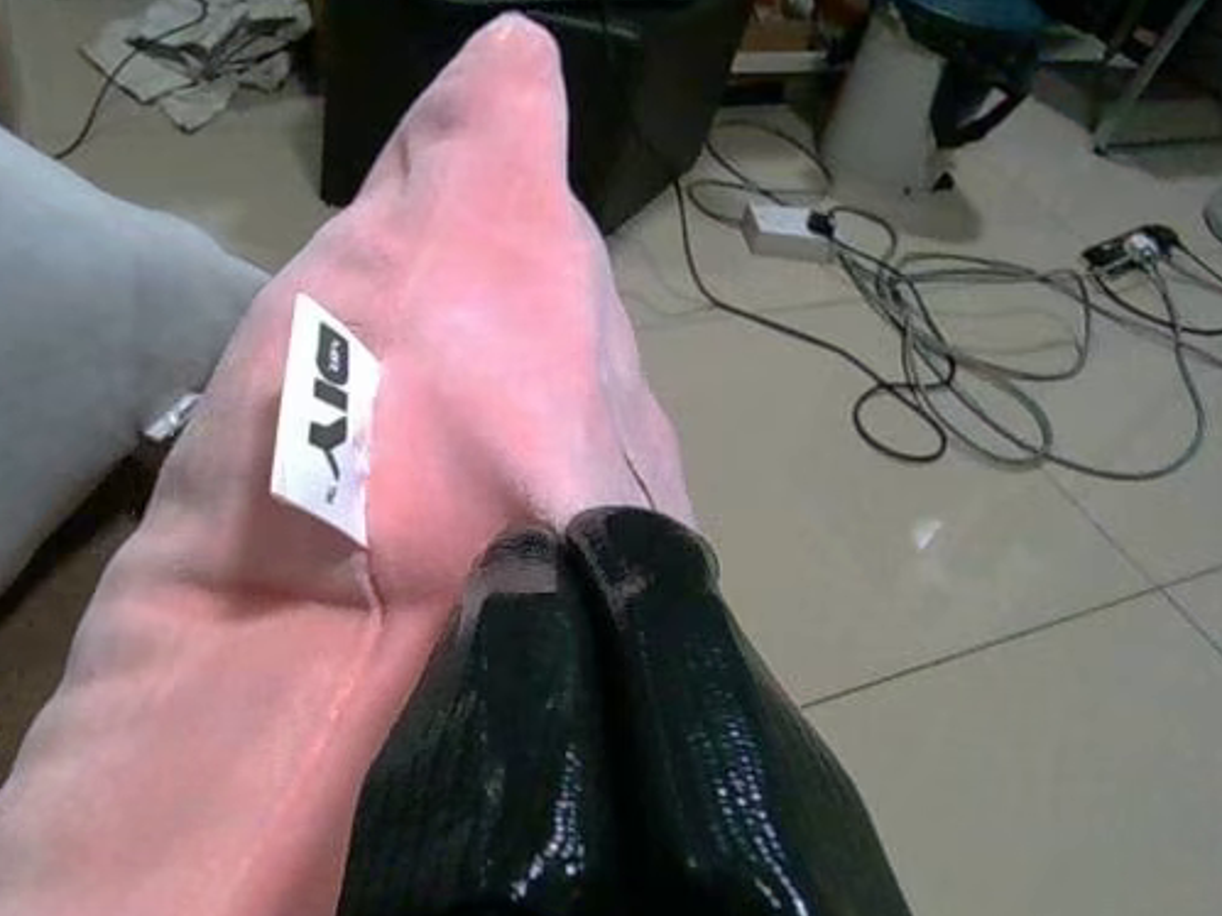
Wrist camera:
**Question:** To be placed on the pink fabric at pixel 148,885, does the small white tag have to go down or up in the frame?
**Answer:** Down.

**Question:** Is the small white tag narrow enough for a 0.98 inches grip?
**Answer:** Yes.

